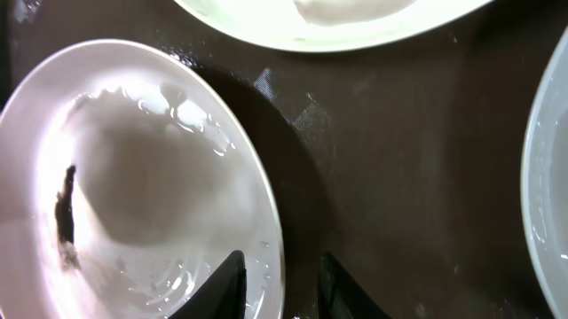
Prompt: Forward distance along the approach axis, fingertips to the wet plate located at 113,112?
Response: 7.2 centimeters.

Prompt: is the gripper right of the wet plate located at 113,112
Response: Yes.

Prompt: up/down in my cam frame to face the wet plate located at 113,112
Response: Up.

